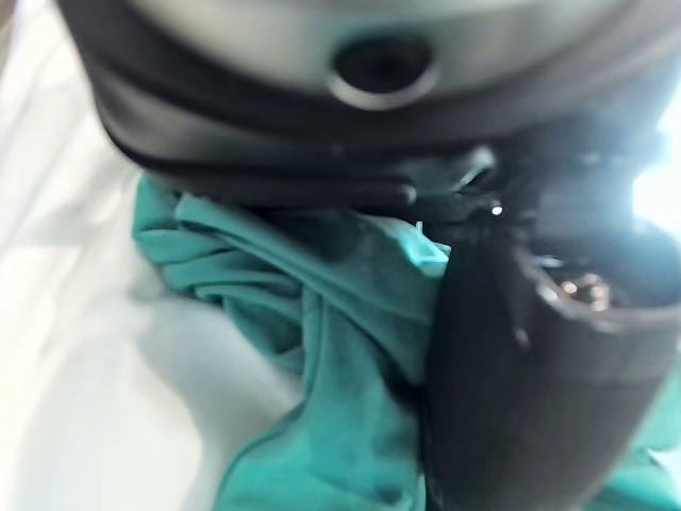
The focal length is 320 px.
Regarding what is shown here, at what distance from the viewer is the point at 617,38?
34mm

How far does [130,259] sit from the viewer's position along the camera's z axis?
0.10 metres

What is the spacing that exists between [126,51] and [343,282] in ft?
0.18

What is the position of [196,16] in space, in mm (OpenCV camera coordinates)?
(-21, -35, 42)

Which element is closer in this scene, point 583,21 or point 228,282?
point 583,21

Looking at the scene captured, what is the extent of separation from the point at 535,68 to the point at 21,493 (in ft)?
0.57

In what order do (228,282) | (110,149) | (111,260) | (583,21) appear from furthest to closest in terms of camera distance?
(110,149) → (111,260) → (228,282) → (583,21)

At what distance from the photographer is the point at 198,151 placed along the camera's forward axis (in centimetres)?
6.1

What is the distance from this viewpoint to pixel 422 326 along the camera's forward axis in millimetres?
63

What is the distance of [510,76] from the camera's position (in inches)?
1.59

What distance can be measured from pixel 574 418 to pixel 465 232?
0.03m

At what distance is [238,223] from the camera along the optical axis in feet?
0.23

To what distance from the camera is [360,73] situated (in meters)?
0.05

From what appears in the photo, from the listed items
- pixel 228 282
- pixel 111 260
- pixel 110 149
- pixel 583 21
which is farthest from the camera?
pixel 110 149

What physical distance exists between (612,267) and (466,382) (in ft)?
0.08

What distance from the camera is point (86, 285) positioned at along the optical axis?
12.0 cm

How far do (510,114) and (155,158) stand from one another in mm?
65

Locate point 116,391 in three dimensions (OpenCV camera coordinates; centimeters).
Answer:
(-9.1, 4.5, 12.0)

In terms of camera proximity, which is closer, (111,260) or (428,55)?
(428,55)

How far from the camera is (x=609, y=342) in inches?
1.24

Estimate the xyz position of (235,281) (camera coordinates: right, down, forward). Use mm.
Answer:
(-31, 2, 83)

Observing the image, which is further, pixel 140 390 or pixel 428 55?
pixel 140 390

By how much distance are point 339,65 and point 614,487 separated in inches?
4.13
